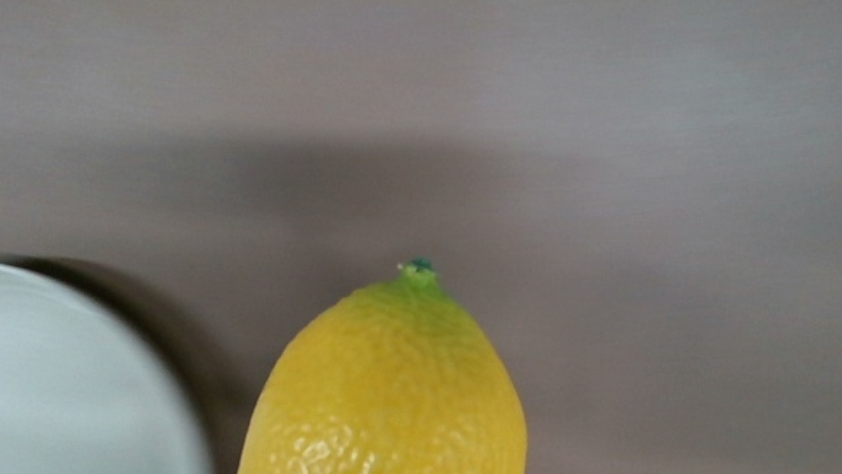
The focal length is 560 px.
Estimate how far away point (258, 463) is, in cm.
11.4
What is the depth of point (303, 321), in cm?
26.1
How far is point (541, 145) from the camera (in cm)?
23.0
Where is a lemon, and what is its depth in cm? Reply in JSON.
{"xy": [381, 464], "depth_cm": 10.6}
